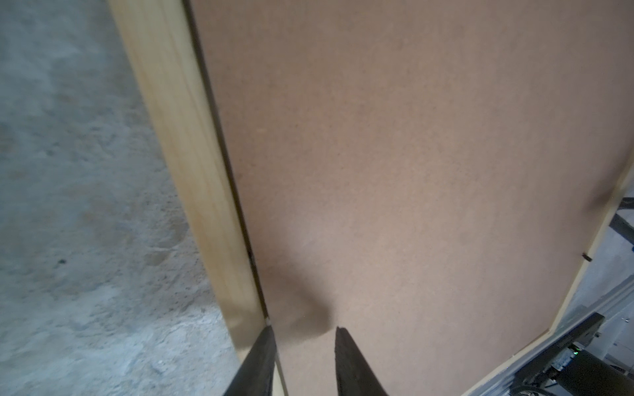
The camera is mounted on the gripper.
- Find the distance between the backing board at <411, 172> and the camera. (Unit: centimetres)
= 9.6
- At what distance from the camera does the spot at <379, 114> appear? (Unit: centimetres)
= 8.0
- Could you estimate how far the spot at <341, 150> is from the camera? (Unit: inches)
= 3.2
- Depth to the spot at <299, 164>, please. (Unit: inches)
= 3.1
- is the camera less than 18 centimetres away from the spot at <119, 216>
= Yes.
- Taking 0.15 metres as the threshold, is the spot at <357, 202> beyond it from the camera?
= No.
